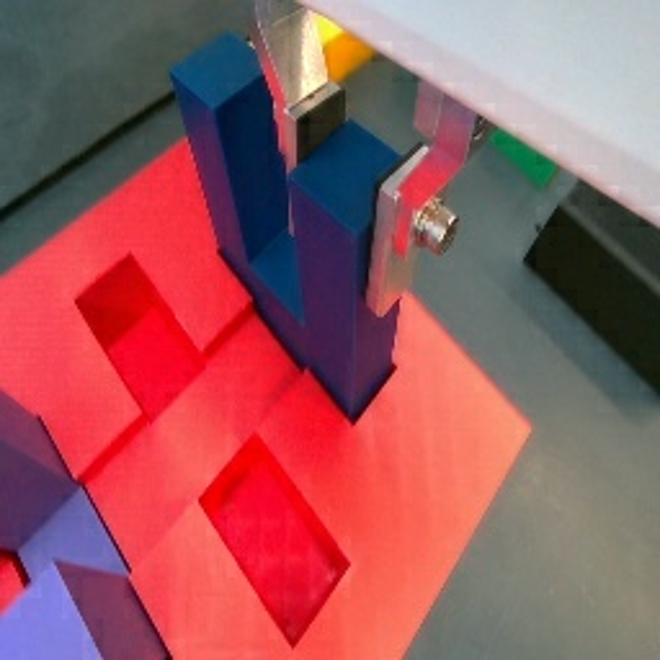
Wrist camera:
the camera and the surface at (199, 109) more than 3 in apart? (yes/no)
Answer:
yes
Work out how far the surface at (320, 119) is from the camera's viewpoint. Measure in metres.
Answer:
The depth is 0.134 m.
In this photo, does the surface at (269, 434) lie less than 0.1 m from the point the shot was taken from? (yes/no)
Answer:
no
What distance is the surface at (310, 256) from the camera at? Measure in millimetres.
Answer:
Close to 147 mm.
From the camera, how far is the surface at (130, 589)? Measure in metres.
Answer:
Close to 0.160 m.
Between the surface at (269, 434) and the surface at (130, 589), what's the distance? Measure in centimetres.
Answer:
I get 7.2 cm.
